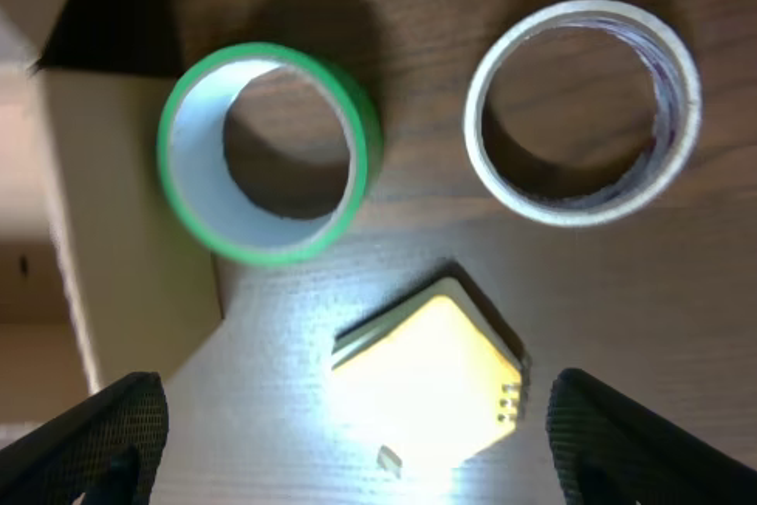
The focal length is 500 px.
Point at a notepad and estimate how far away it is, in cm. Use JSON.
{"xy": [426, 367], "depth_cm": 24.4}
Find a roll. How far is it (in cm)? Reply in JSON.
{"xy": [609, 16], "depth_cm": 19.4}
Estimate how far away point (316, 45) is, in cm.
23.7
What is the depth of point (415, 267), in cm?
25.4
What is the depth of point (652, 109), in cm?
21.8
